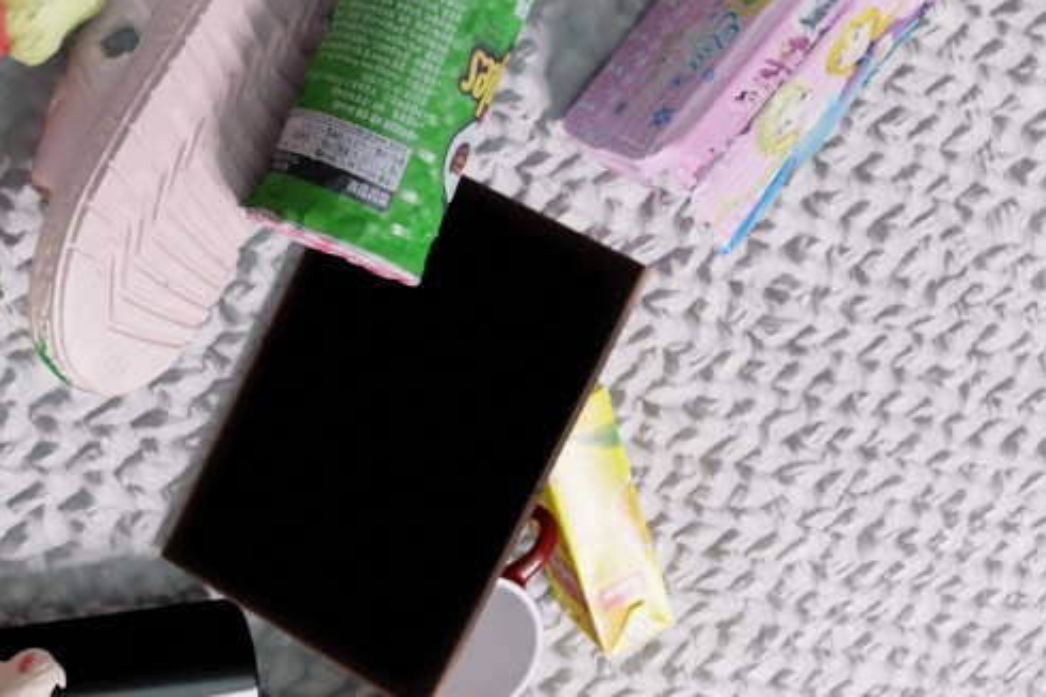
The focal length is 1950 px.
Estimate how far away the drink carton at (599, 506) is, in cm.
90.7
